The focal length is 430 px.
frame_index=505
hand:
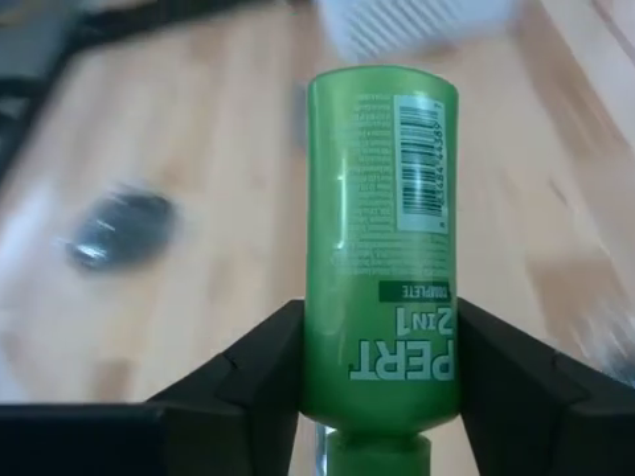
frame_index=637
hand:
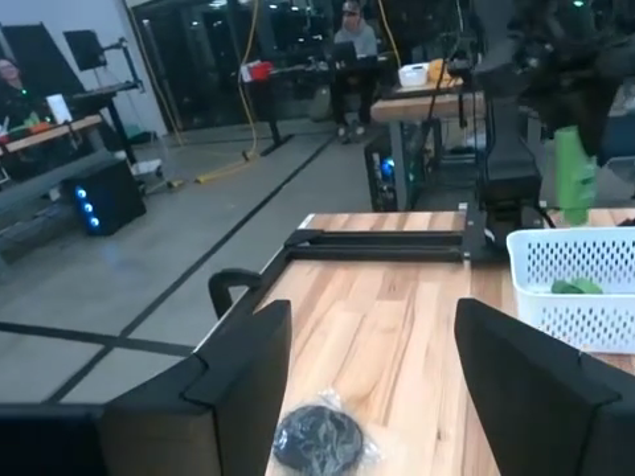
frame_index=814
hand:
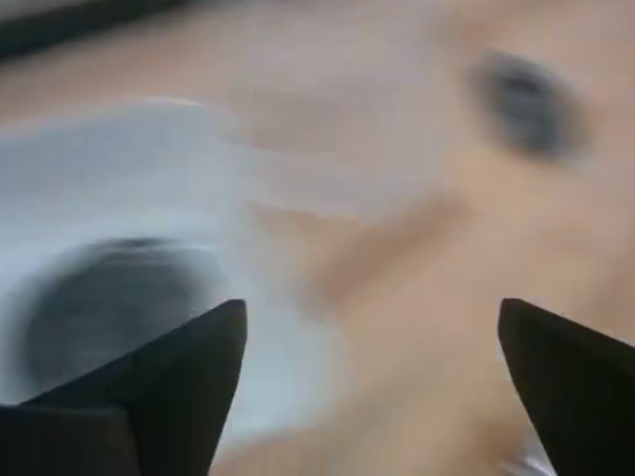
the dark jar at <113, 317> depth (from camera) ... 0.22 m
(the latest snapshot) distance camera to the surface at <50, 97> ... 0.25 m
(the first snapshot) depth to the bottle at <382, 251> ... 0.09 m
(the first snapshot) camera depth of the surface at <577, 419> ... 0.05 m
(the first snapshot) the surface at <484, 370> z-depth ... 0.08 m
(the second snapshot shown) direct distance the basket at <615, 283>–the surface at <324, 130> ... 4.75 m
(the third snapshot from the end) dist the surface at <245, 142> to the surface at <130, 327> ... 0.19 m
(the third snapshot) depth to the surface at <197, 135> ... 0.27 m
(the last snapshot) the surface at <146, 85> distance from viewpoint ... 0.27 m
